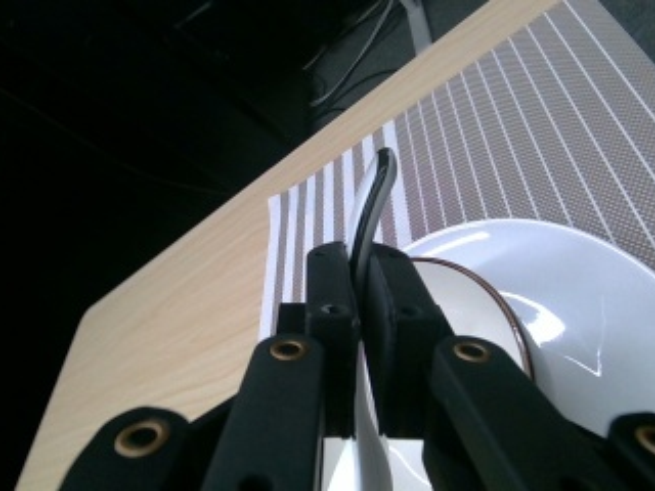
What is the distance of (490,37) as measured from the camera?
336 millimetres

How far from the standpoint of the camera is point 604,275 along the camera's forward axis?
188 mm

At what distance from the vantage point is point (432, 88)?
13.96 inches

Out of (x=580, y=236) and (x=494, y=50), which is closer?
(x=580, y=236)

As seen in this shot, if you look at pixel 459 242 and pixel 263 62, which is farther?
pixel 263 62

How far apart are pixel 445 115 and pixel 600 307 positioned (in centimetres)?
18.7

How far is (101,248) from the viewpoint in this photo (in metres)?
1.462

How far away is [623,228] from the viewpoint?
204 mm

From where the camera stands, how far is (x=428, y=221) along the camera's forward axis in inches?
11.37

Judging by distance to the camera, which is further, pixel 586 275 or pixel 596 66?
pixel 596 66

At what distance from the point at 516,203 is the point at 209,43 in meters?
1.481

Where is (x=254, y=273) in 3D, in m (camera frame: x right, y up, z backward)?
(-0.068, -0.026, -0.410)

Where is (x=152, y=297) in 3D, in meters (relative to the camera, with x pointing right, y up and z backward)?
(-0.223, -0.066, -0.556)

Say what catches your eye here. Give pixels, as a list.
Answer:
- spoon [371,211]

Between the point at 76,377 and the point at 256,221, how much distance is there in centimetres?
38.6

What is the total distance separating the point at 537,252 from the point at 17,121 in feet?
5.076

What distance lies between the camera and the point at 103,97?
1.406m

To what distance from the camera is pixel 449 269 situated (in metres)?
0.174
